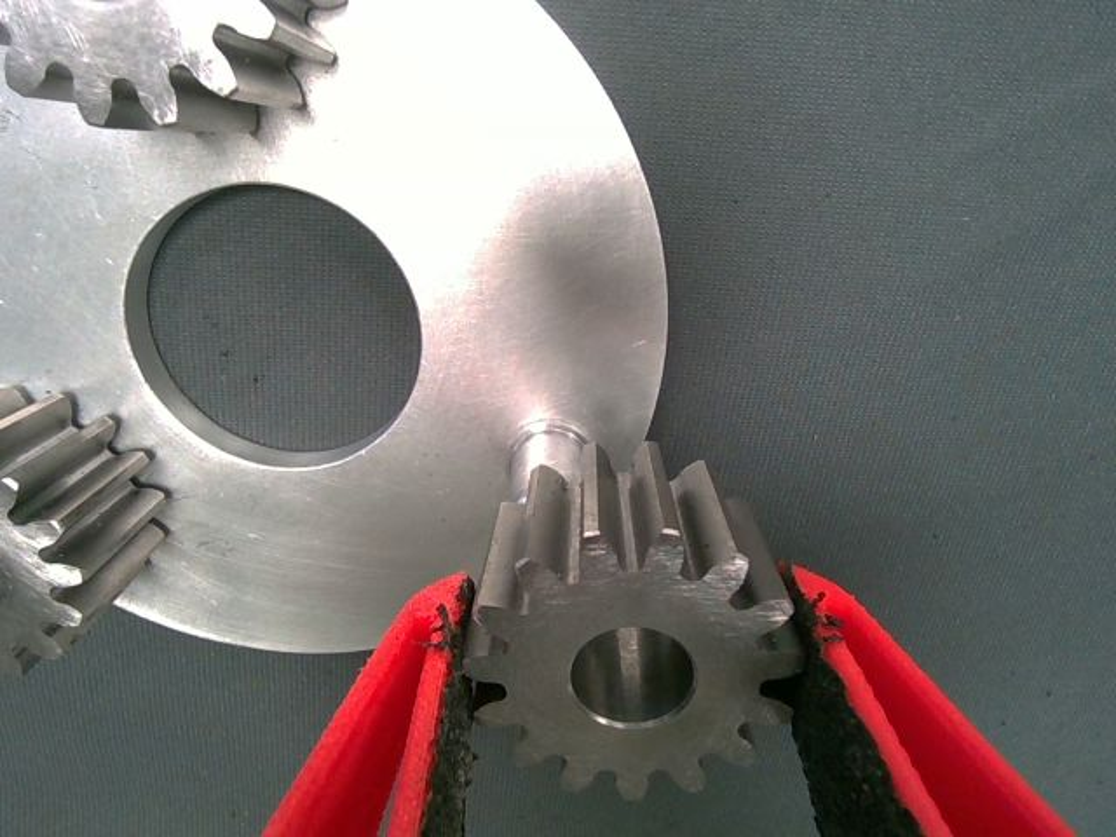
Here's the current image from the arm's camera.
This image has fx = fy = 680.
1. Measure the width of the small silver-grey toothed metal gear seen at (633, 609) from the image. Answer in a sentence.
It measures about 0.039 m.
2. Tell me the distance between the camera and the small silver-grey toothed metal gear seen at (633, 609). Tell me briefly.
Approximately 0.078 m.
